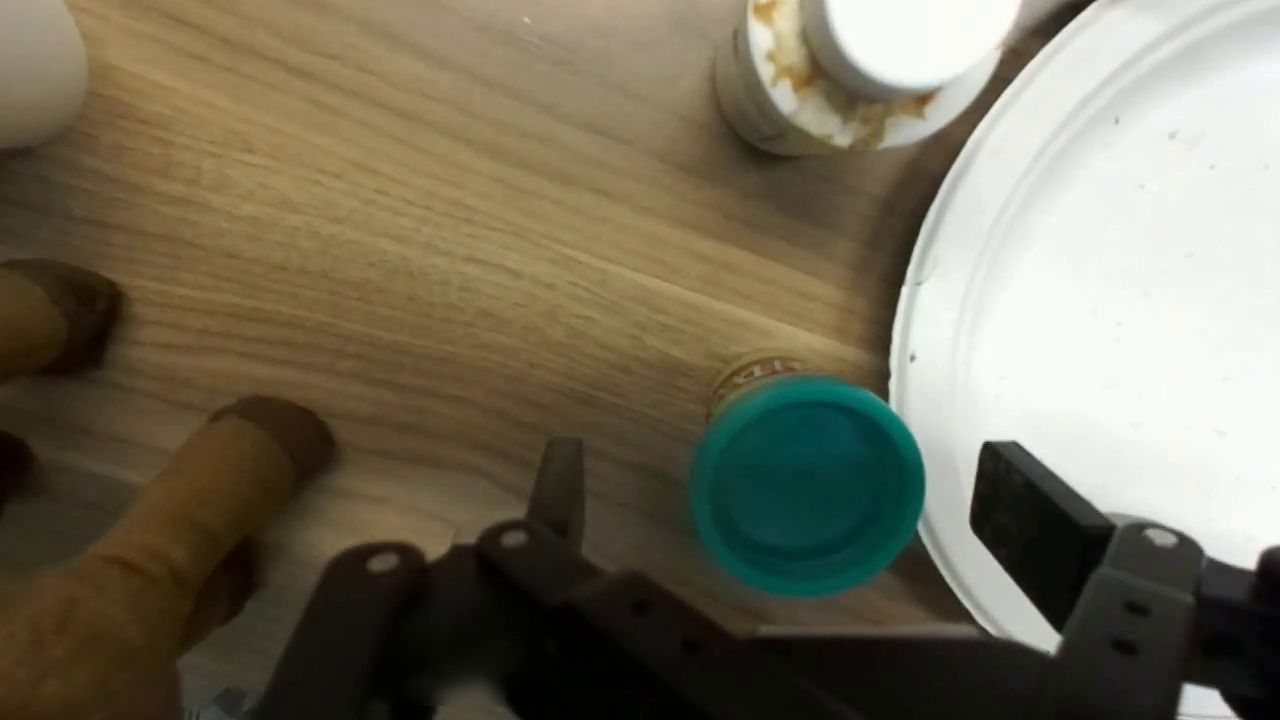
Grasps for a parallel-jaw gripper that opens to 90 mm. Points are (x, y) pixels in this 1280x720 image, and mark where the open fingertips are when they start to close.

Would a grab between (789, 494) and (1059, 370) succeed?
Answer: No

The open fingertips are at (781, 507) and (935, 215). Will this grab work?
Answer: No

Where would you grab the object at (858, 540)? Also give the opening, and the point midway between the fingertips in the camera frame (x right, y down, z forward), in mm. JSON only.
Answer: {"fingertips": [[658, 505], [921, 388]], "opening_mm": 76, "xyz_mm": [38, 22, 194]}

